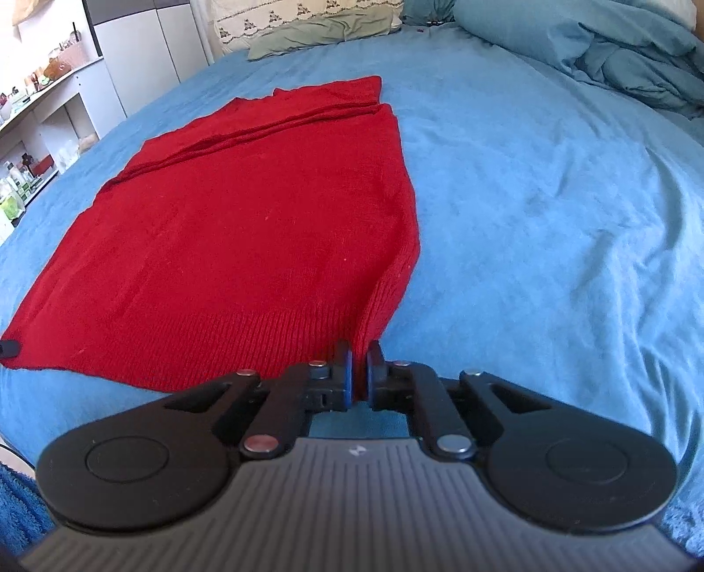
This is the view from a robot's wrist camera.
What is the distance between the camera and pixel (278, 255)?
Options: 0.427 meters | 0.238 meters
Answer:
0.238 meters
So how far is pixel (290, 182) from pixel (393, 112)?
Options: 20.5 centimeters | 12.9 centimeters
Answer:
20.5 centimeters
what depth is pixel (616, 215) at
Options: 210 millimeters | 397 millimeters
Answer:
210 millimeters
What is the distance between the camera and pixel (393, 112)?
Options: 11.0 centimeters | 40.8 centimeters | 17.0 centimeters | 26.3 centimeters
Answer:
40.8 centimeters
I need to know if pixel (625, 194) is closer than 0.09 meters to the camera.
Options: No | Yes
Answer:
No
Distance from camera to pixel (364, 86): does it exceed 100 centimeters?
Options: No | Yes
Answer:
No
